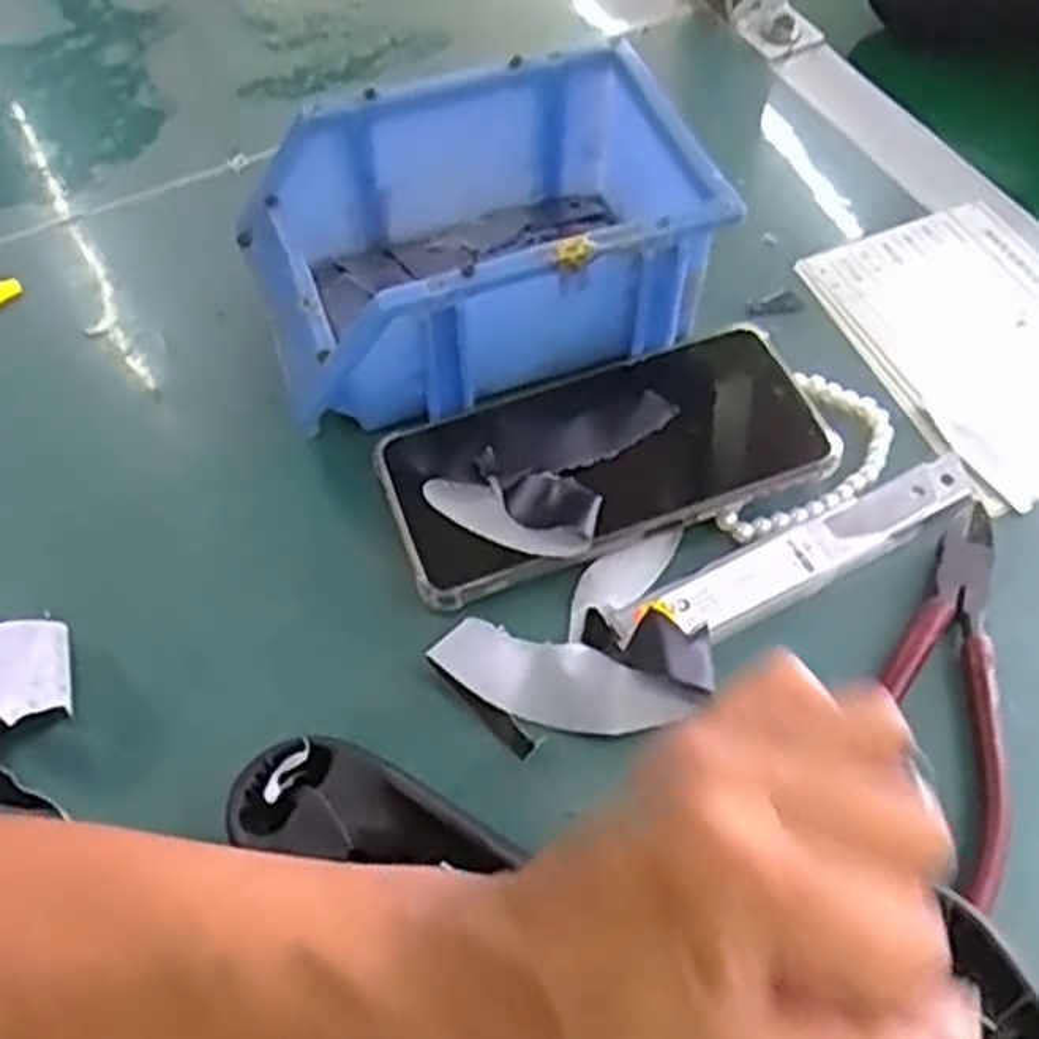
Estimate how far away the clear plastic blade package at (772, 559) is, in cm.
37.7
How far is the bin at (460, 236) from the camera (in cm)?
41.9
